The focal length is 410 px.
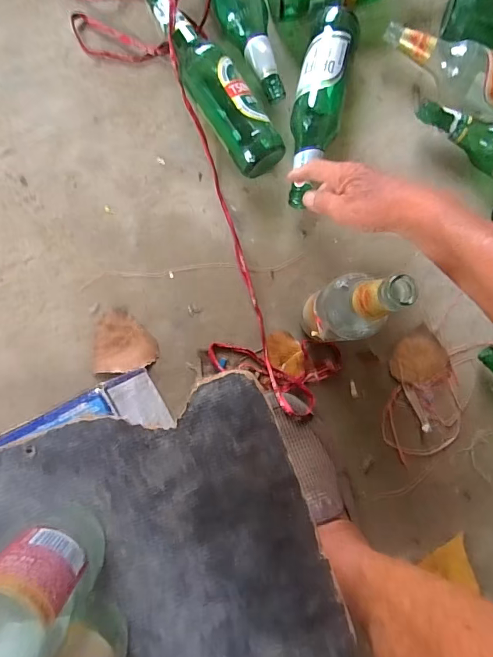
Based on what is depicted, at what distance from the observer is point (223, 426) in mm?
332

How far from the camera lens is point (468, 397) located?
0.584 m

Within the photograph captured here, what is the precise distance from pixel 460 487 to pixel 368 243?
0.373 meters

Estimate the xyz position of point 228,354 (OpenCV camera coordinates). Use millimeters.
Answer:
(-23, 33, 555)

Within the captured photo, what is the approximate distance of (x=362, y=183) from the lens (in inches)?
16.19

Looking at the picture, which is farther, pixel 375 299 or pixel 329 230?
pixel 329 230

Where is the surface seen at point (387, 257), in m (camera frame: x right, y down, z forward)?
(0.202, -0.102, 0.573)

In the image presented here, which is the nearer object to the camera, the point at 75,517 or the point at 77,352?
the point at 75,517

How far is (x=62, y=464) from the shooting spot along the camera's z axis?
1.060 feet

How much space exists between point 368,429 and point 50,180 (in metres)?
0.546

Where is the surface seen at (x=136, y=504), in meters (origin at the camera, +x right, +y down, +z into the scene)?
(-0.083, 0.135, 0.325)

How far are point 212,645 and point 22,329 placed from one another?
0.420 m

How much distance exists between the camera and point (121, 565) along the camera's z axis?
324mm

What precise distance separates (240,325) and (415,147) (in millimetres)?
366

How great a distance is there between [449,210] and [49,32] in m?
0.580

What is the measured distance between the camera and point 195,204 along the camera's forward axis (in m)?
0.567

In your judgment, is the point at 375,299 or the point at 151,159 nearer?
the point at 375,299

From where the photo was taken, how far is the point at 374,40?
594mm

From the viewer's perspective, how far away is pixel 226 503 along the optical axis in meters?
0.332

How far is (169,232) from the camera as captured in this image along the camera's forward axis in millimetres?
564

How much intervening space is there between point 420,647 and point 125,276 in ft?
1.599
